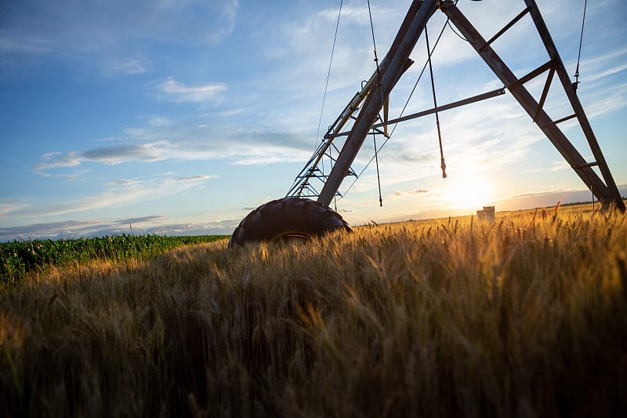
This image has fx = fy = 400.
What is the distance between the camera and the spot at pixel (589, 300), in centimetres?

150.3cm

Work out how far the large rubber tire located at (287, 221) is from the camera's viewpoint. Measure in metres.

4.076m

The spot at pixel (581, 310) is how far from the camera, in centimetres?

148.4cm

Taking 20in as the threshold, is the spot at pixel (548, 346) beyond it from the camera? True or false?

true

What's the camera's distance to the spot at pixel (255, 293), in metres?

2.433m

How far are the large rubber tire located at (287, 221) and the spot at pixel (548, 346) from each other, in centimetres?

288.5cm

